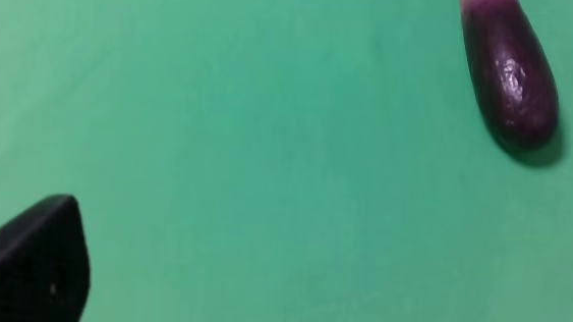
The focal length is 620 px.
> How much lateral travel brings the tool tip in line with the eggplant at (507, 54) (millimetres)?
right: 107 mm
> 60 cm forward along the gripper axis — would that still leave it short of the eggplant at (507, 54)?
no
